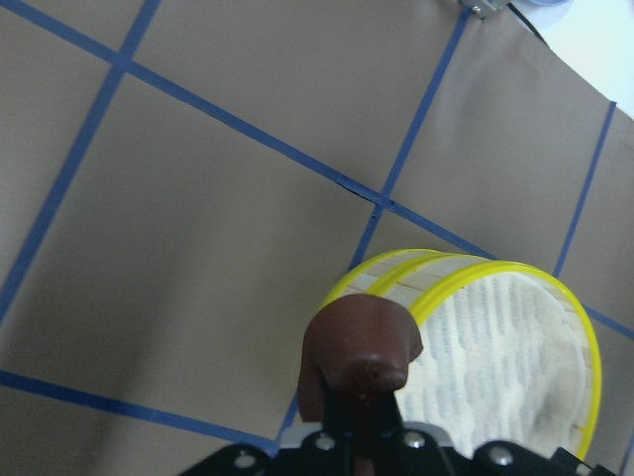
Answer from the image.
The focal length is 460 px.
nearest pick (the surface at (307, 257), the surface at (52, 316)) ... the surface at (52, 316)
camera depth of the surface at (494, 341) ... 14.9 inches
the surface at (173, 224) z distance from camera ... 14.1 inches
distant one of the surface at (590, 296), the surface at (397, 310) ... the surface at (590, 296)
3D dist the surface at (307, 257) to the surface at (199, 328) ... 4.3 inches
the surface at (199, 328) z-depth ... 14.6 inches
